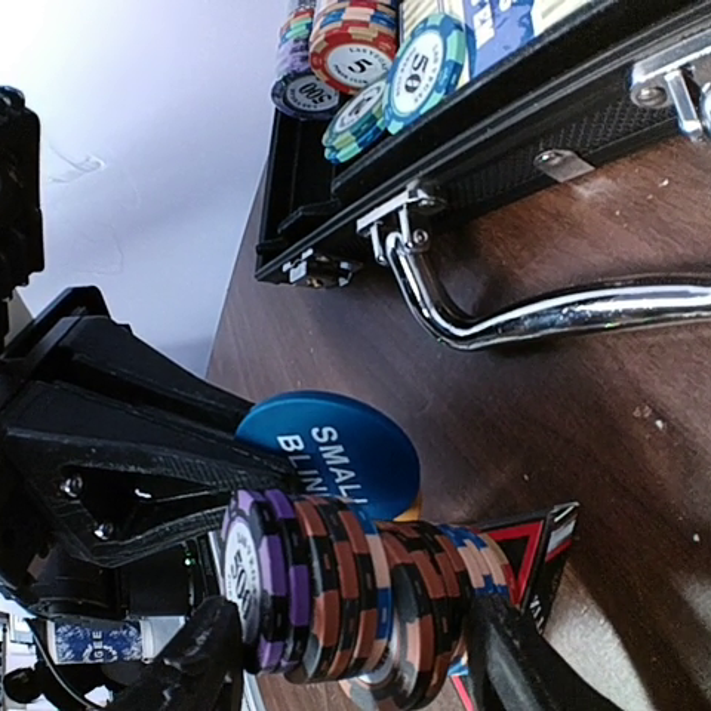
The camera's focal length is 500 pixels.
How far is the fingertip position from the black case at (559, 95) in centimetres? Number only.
11.0
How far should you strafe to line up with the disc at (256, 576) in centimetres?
left 1.8
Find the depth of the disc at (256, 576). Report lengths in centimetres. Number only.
8.3
